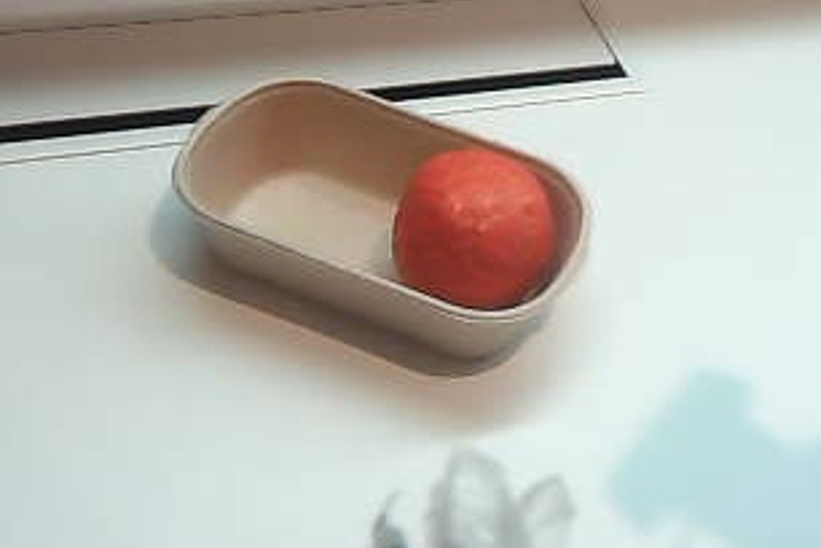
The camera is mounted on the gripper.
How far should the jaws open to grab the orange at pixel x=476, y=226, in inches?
I'd put it at 2.8 in.
